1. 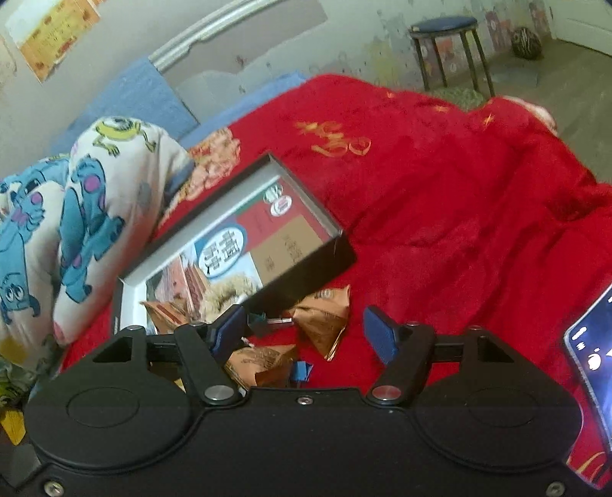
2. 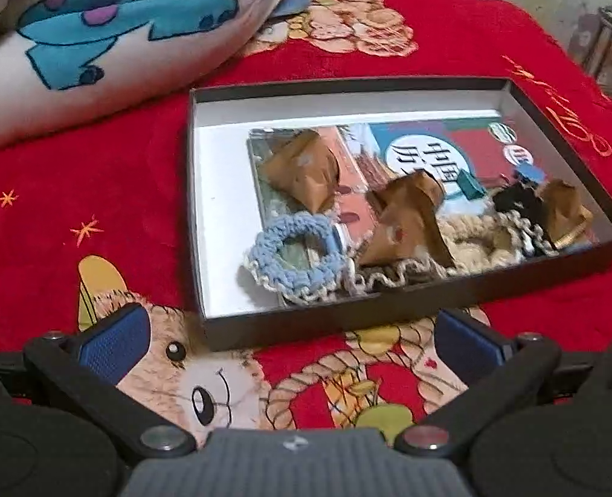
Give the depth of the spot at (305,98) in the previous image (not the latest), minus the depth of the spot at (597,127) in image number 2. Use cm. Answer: 14.9 centimetres
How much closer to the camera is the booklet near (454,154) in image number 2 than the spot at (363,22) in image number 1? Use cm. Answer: 61.2 centimetres
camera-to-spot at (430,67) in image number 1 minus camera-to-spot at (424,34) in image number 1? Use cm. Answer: 36.0 centimetres
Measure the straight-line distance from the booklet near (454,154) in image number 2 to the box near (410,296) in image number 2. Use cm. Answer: 17.8 centimetres
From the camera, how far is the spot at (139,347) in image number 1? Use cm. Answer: 7.1 centimetres
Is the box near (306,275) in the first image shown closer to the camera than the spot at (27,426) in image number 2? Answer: no
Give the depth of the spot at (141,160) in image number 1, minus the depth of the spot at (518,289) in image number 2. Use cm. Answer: 19.7 centimetres
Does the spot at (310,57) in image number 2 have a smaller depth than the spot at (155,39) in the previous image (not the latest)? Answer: yes
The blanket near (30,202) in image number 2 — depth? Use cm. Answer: 31.0 centimetres
